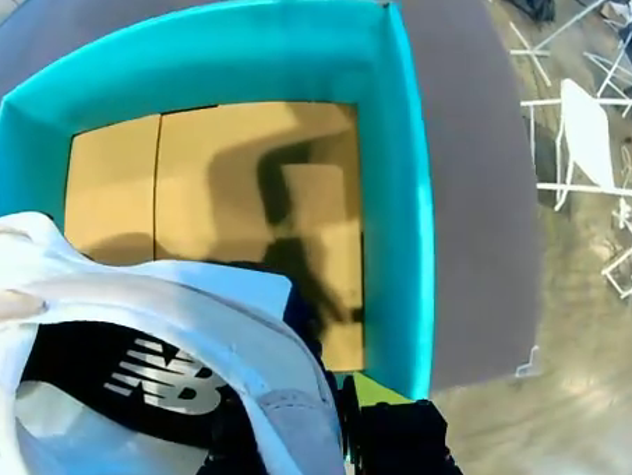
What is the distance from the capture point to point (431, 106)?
0.294 m

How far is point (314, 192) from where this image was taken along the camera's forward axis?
0.280m

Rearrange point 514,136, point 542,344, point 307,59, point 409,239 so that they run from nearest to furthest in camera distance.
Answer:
point 409,239
point 307,59
point 514,136
point 542,344

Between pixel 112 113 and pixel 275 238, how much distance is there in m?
0.240

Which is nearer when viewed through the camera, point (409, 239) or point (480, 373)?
point (409, 239)

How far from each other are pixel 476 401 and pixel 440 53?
137.7cm

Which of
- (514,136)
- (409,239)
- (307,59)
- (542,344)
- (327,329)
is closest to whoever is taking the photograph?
(409,239)

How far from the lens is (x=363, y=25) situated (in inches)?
6.77

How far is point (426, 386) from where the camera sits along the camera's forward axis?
0.145 metres

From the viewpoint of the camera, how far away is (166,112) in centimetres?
27.8

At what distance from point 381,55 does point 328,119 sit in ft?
0.356

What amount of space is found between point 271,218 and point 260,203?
0.061 feet

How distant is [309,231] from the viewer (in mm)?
278

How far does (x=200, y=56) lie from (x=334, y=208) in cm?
18.7

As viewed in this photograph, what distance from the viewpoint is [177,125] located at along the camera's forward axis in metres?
0.279

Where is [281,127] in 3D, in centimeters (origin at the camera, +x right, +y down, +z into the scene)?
(-3.6, -11.1, 28.2)

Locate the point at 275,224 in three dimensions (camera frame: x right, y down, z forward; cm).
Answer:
(-3.8, -1.3, 27.8)

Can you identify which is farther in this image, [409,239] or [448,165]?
[448,165]

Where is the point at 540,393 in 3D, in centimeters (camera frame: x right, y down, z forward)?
(121.9, 82.2, 108.6)

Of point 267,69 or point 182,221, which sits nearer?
point 267,69

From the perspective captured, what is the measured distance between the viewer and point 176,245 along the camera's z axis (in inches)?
10.74

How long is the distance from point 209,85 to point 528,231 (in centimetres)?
38.9

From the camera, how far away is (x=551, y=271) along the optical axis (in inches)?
43.72
